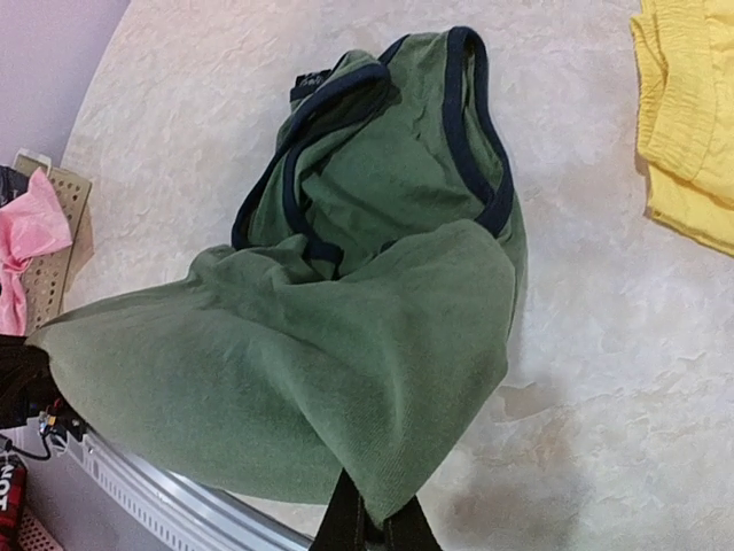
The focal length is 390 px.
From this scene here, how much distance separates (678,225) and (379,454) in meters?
0.294

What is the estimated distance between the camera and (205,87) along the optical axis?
418 mm

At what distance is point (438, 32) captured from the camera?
1.069 ft

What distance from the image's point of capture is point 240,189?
1.242ft

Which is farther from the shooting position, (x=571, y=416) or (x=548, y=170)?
(x=548, y=170)

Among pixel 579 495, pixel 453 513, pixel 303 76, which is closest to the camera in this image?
pixel 579 495

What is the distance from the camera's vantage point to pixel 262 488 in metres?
0.119

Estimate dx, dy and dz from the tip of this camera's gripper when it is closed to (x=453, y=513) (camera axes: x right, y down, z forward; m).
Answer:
(0.069, 0.146, 0.186)

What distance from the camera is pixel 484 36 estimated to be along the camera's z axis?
0.310 meters

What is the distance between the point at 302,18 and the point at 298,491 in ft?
1.497

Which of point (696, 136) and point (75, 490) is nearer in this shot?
point (696, 136)

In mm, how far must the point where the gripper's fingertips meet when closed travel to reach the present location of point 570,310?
233

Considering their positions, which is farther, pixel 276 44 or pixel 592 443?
pixel 276 44

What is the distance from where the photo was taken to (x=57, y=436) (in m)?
0.469

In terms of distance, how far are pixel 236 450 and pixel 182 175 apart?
38.3 centimetres

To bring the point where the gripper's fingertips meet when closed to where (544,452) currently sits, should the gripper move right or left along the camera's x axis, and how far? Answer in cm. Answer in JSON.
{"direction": "right", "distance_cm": 13.5}

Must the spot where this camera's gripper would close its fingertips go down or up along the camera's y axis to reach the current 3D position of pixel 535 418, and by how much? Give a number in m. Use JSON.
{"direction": "down", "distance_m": 0.058}

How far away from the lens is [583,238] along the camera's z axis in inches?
10.65

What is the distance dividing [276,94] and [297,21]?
104mm

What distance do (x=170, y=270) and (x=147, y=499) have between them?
0.984ft

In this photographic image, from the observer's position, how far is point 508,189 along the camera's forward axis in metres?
0.271

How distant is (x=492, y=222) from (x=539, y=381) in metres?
0.126

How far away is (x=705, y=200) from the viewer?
22.2 centimetres

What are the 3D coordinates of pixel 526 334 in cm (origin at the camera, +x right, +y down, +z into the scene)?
(12.0, 4.6, 27.8)

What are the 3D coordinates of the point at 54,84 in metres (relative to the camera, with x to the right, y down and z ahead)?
(-0.587, -0.354, 0.505)

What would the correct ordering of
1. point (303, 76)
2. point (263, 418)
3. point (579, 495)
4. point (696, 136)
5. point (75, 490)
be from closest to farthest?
point (263, 418) → point (696, 136) → point (579, 495) → point (303, 76) → point (75, 490)

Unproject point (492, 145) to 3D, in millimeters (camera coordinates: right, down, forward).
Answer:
(98, -102, 290)
